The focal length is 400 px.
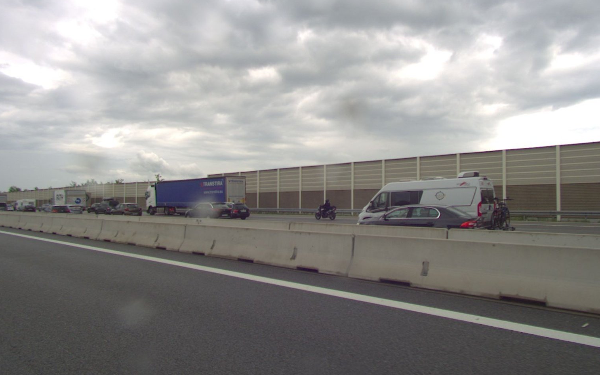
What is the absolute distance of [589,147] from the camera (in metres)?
29.8

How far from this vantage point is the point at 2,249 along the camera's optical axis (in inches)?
529

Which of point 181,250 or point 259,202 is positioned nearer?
point 181,250

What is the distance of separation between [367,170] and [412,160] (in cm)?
546

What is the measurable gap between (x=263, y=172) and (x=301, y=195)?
25.7ft

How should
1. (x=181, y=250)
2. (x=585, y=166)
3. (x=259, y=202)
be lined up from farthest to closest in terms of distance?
(x=259, y=202) > (x=585, y=166) > (x=181, y=250)

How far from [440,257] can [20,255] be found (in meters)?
11.8

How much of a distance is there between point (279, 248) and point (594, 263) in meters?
5.82

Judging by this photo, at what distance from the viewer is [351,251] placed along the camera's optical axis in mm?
7567

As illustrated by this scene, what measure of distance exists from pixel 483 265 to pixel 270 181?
4848 centimetres

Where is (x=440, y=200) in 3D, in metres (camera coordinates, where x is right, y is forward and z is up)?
(6.09, 16.91, -0.53)

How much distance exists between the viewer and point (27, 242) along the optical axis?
15697 millimetres

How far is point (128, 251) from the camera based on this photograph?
12.1 metres

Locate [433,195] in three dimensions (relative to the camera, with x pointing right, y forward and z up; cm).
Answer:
(584, 1713, -32)

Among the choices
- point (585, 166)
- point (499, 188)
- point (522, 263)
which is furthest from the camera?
point (585, 166)

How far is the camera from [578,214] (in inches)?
1097

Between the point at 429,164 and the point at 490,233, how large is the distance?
29.9m

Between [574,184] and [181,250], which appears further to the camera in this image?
[574,184]

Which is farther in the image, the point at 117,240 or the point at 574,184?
the point at 574,184

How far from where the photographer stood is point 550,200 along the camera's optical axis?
3131cm

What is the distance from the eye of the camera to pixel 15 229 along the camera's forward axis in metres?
23.6

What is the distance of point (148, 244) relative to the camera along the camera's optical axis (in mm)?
12728

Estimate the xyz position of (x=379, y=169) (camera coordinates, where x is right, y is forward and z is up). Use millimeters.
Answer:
(8542, 42316, 1876)
